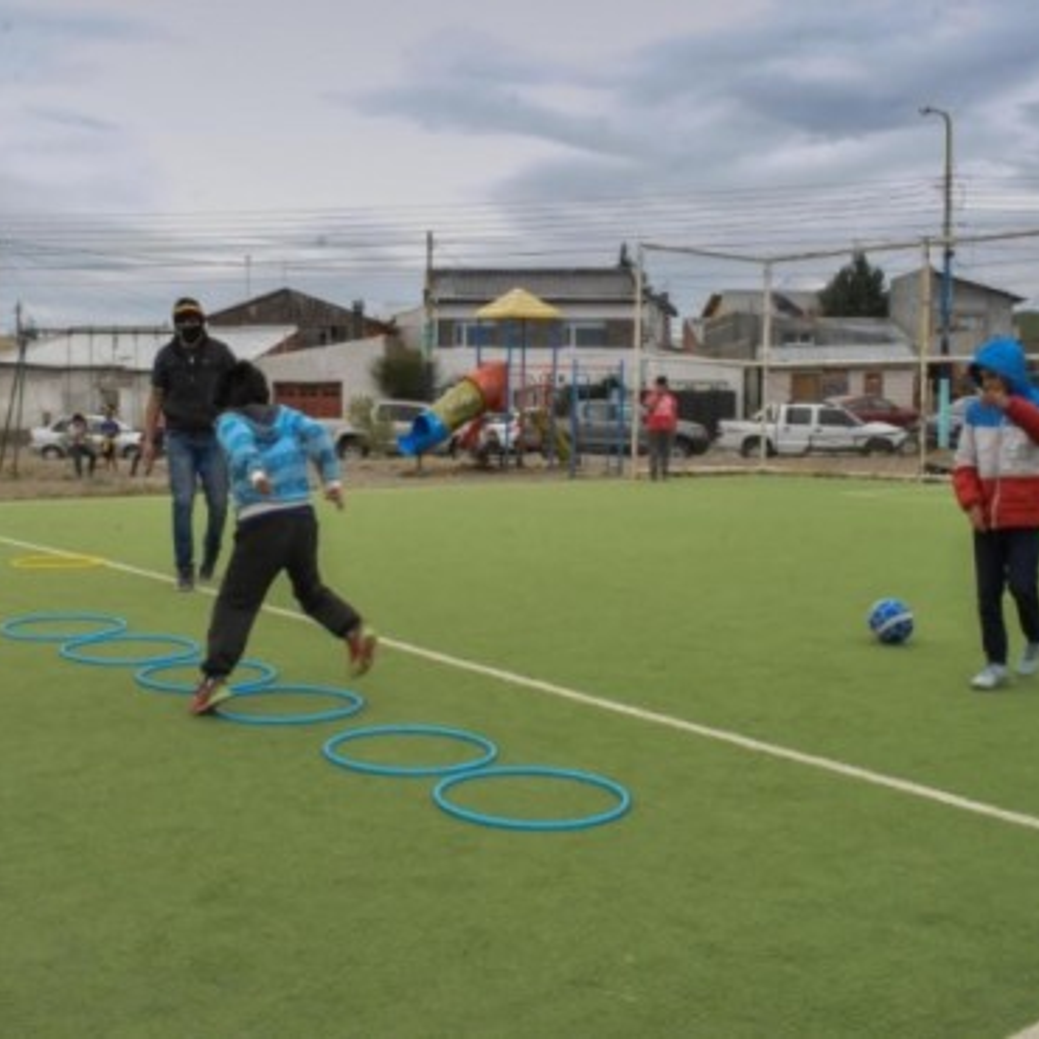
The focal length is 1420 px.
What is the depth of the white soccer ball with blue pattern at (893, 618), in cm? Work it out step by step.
Opposite edges: (890, 597), (890, 646)
Physical span: about 27.7 cm
Apparent span = 646 - 597 = 49 px
Distance = focal length * physical span / apparent span = 1420 * 27.7 / 49 = 802.7 cm
